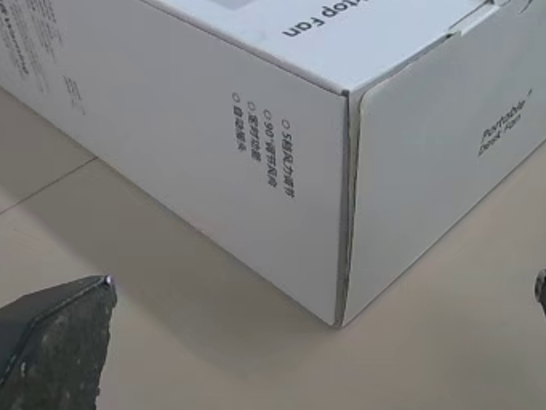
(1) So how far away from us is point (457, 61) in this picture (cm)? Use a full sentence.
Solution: The estimated depth of point (457, 61) from the camera is 16.5 cm.
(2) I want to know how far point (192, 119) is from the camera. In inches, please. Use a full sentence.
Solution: The distance between the lens and point (192, 119) is 7.5 in.
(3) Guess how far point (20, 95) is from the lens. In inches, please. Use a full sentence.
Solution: From where the picture was taken, point (20, 95) is about 11.5 in away.
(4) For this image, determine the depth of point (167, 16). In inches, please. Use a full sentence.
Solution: Point (167, 16) sits 6.9 in from the camera.
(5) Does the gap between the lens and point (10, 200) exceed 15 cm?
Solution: Yes
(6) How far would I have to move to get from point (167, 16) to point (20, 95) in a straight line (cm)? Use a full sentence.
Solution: The distance from point (167, 16) to point (20, 95) is 14.4 cm.
